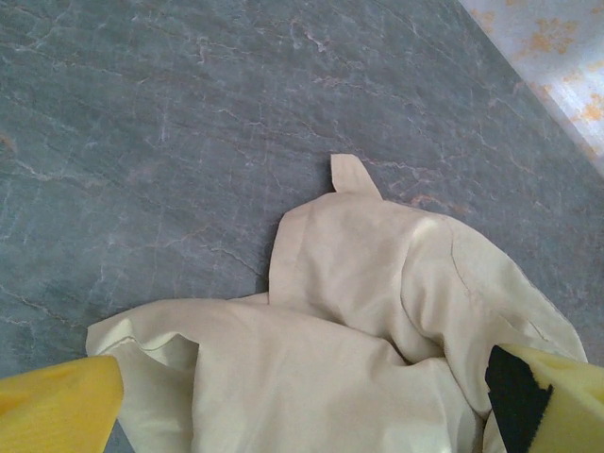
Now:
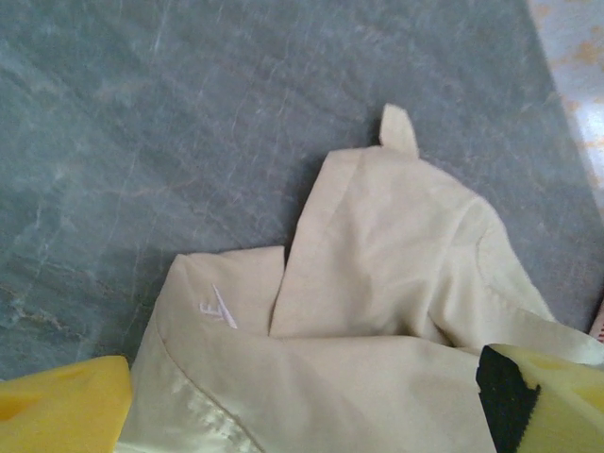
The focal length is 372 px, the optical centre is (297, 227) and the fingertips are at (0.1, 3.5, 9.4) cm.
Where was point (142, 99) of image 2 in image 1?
[159, 176]
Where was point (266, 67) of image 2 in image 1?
[247, 130]
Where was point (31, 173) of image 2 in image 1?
[93, 244]
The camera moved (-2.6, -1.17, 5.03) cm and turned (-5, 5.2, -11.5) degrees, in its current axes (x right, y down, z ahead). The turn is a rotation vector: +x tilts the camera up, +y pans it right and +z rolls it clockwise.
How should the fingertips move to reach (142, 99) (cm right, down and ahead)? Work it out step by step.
In image 1: (159, 176)
Lens distortion: small
Corrected for the turn = (159, 176) rotated by (5, -5.2, 11.5) degrees = (133, 108)
Shift in x = 133 - 142 = -9 px, too small to triangulate
Depth by eye: about 17.2 cm
Right of the camera = (x - centre x) * depth / focal length = (142 - 297) * 17.2 / 372 = -7.2 cm
Down from the camera = (y - centre y) * depth / focal length = (99 - 227) * 17.2 / 372 = -5.9 cm
Offset = (right, down, depth) - fingertips = (-7.2, -5.9, 17.2) - (0.1, 3.5, 9.4) = (-7.3, -9.4, 7.8) cm
Would the fingertips close on that exact spot? no
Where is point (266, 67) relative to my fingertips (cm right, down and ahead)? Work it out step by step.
In image 1: (247, 130)
Lens distortion: small
Corrected for the turn = (247, 130) rotated by (5, -5.2, 11.5) degrees = (235, 81)
Shift in x = 235 - 266 = -31 px
Pixels from centre = 235 - 297 = -62 px
Depth = (focal length * move right - pixels from centre * move ahead) / shift = (372 * (-2.6) - (-62) * 5.03) / (-31) = (-967.2 - (-311.86)) / (-31) = -655.34 / (-31) = 21.1 cm
Right of the camera = (x - centre x) * depth / focal length = (266 - 297) * 21.1 / 372 = -1.8 cm
Down from the camera = (y - centre y) * depth / focal length = (67 - 227) * 21.1 / 372 = -9.1 cm
Offset = (right, down, depth) - fingertips = (-1.8, -9.1, 21.1) - (0.1, 3.5, 9.4) = (-1.9, -12.6, 11.7) cm
Would the fingertips close on that exact spot? no
